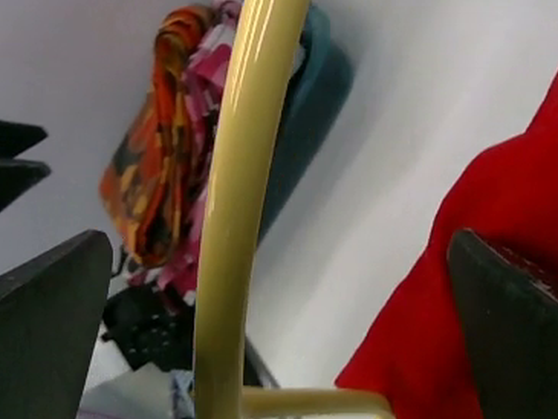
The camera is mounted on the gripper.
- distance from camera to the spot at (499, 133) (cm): 52.5
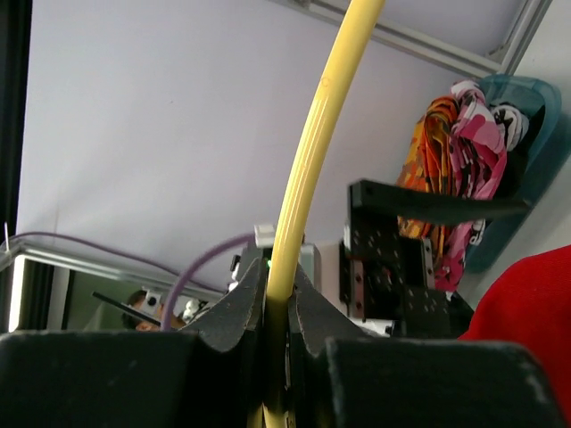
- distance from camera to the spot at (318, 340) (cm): 6.9
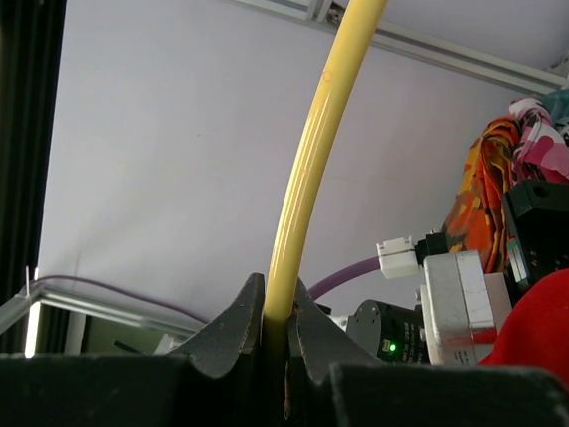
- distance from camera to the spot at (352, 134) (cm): 76.5
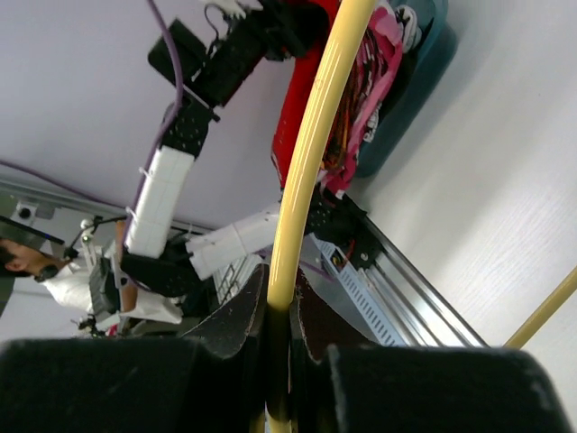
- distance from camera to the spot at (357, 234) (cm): 68.7
